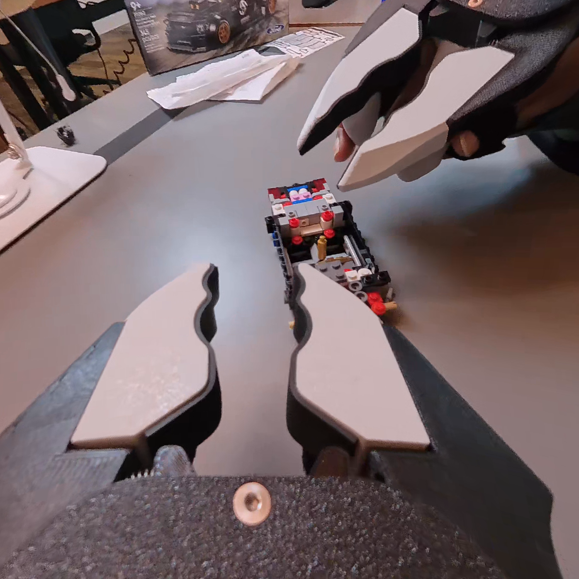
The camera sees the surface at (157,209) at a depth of 28.9cm.
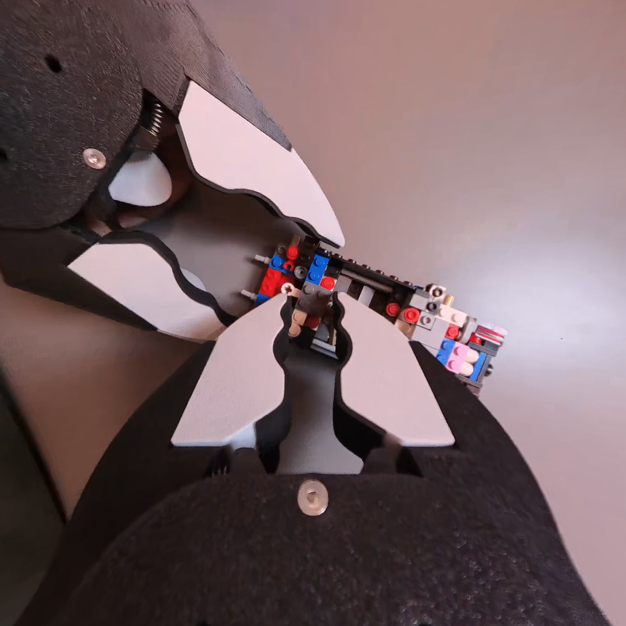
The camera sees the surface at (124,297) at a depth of 11.0cm.
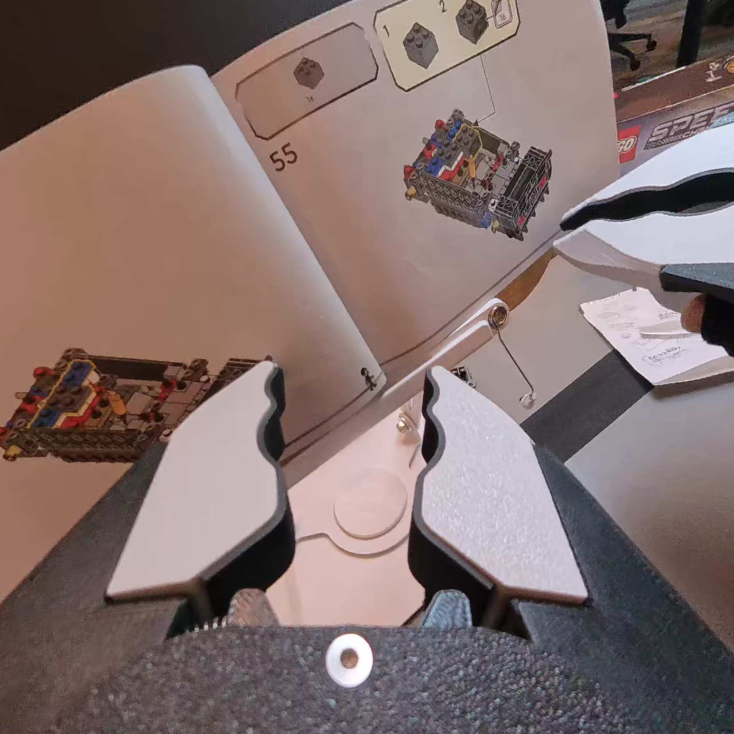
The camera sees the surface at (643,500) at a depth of 25.3cm.
